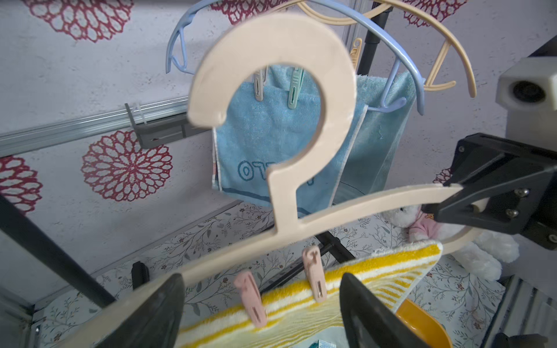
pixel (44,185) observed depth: 0.460 metres.
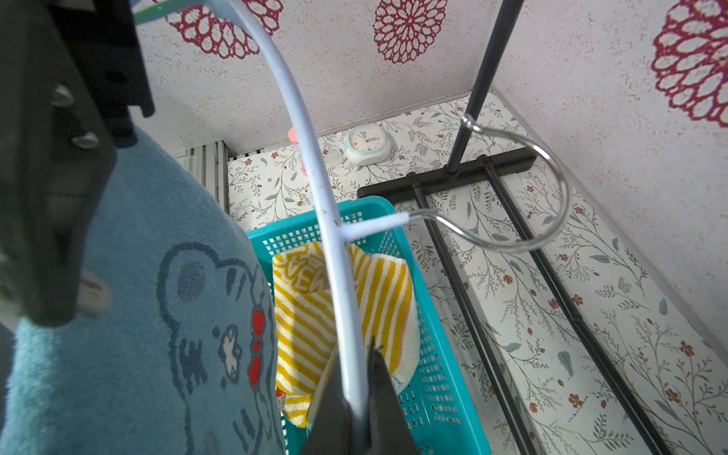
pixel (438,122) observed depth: 0.642 metres.
